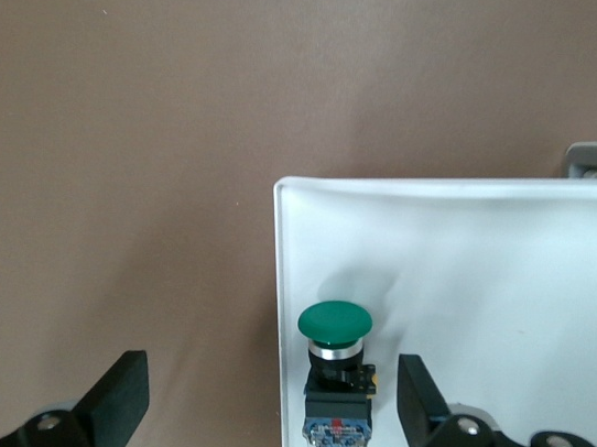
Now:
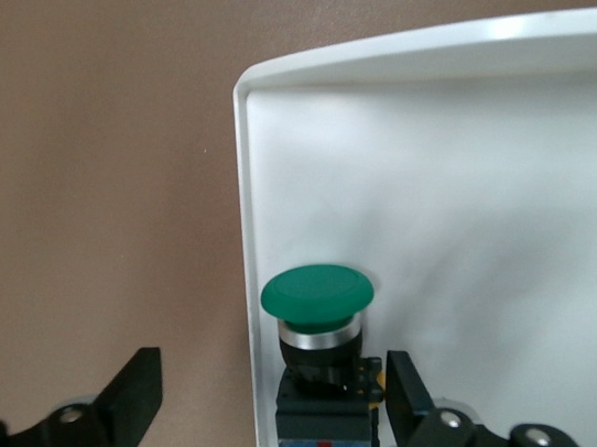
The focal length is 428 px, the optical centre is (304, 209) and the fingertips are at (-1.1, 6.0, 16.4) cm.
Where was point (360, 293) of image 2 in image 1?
[364, 324]
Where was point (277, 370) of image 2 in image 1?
[302, 370]
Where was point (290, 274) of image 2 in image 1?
[316, 308]
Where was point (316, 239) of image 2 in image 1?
[332, 284]
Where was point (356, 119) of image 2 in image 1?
[363, 212]
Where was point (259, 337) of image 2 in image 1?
[284, 342]
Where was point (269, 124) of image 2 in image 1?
[299, 208]
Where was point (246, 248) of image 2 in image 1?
[279, 286]
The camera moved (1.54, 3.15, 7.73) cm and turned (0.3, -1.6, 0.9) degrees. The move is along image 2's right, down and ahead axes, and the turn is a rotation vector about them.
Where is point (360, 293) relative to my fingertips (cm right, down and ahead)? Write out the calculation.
In image 1: (364, 324)
Lens distortion: small
Corrected for the turn = (364, 324) rotated by (-0.3, 1.6, -0.9) degrees = (378, 326)
Shift in y = 326 - 293 = 33 px
Pixels from centre = 326 - 209 = 117 px
Depth = (focal length * move down - pixels from centre * move ahead) / shift = (428 * 3.15 - 117 * 7.73) / 33 = (1348.2 - 904.41) / 33 = 443.79 / 33 = 13.4 cm
Right of the camera = (x - centre x) * depth / focal length = (360 - 304) * 13.4 / 428 = 1.8 cm
Down from the camera = (y - centre y) * depth / focal length = (293 - 209) * 13.4 / 428 = 2.6 cm
Offset = (right, down, depth) - fingertips = (1.8, 2.6, 13.4) - (-1.1, 6.0, 16.4) = (2.9, -3.4, -3.0) cm
Between the fingers? no
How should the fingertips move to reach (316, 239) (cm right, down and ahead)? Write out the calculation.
In image 1: (332, 284)
Lens distortion: small
Corrected for the turn = (332, 284) rotated by (-0.3, 1.6, -0.9) degrees = (345, 286)
Shift in y = 286 - 239 = 47 px
Pixels from centre = 286 - 209 = 77 px
Depth = (focal length * move down - pixels from centre * move ahead) / shift = (428 * 3.15 - 77 * 7.73) / 47 = (1348.2 - 595.21) / 47 = 752.99 / 47 = 16.0 cm
Right of the camera = (x - centre x) * depth / focal length = (316 - 304) * 16.0 / 428 = 0.4 cm
Down from the camera = (y - centre y) * depth / focal length = (239 - 209) * 16.0 / 428 = 1.1 cm
Offset = (right, down, depth) - fingertips = (0.4, 1.1, 16.0) - (-1.1, 6.0, 16.4) = (1.5, -4.9, -0.4) cm
Between the fingers? no
